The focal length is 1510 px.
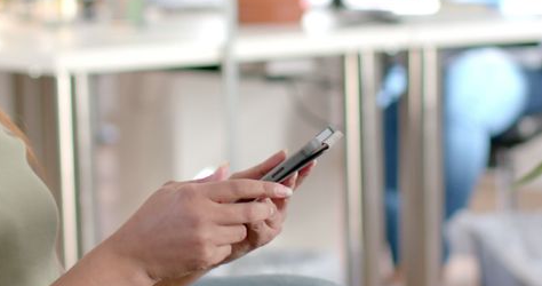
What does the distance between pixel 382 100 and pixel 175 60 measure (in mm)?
1139

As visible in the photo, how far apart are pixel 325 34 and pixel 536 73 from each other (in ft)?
3.27

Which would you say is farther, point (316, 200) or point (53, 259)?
point (316, 200)

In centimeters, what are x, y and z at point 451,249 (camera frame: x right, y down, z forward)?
(51, 30, 429)

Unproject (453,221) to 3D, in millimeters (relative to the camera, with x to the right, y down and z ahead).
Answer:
(422, 181, 3534)

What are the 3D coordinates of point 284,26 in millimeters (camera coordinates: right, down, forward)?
(26, -230, 2995)

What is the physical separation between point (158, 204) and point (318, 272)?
6.26 ft

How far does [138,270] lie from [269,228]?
13 centimetres

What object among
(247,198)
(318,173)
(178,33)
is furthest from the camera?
(318,173)

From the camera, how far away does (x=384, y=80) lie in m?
3.84

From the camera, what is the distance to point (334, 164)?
12.9 ft

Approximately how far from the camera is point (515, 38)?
306 centimetres

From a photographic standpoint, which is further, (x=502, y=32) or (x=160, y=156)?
(x=160, y=156)

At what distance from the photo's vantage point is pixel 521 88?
12.0ft

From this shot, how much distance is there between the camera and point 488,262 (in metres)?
3.25

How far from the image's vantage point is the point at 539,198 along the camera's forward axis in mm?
5162

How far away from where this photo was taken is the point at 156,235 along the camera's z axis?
3.72 feet

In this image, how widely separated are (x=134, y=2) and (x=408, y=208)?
0.71 m

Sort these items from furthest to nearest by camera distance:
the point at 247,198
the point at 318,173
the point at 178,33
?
the point at 318,173
the point at 178,33
the point at 247,198

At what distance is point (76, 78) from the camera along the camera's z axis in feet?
8.48

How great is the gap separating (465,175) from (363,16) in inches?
24.1

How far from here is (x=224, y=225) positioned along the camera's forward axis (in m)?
1.14

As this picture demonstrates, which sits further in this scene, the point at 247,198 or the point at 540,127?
the point at 540,127
